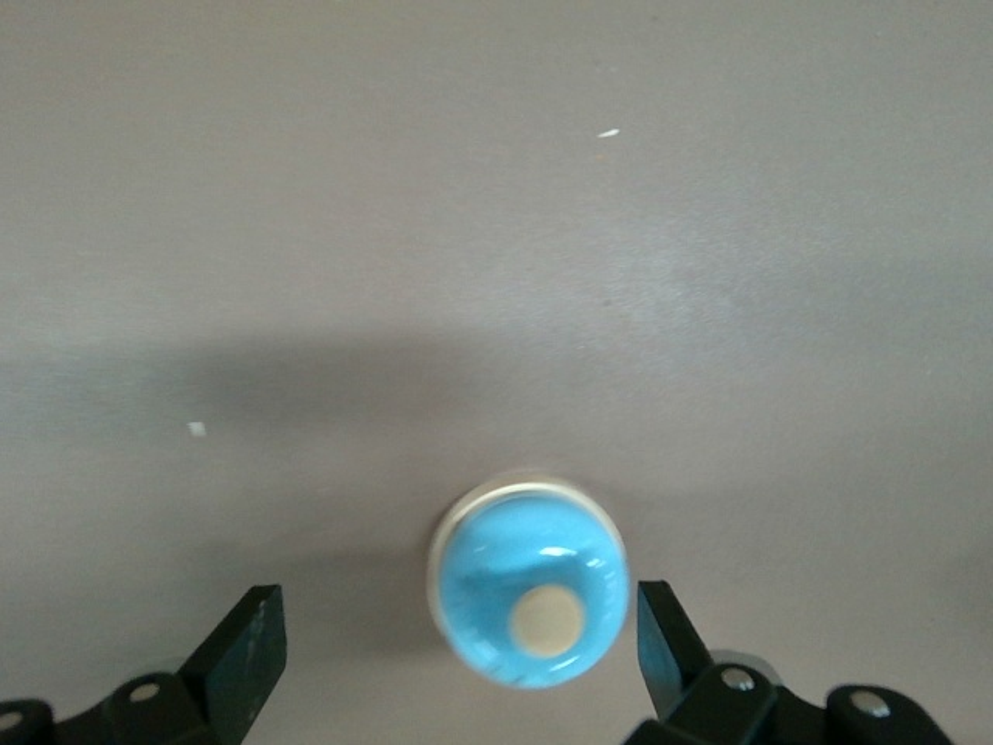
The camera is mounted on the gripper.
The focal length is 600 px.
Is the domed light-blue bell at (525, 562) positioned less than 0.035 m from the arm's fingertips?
Yes.
